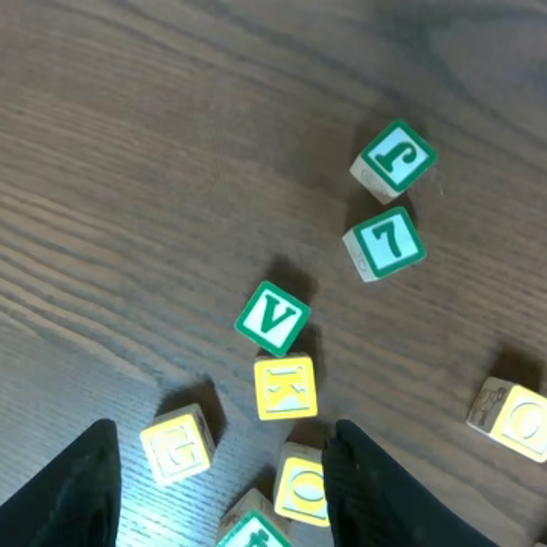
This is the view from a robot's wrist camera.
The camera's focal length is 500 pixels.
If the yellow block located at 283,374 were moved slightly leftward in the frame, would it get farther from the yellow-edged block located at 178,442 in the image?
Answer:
No
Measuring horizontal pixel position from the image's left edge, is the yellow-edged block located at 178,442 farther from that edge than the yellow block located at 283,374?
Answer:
No
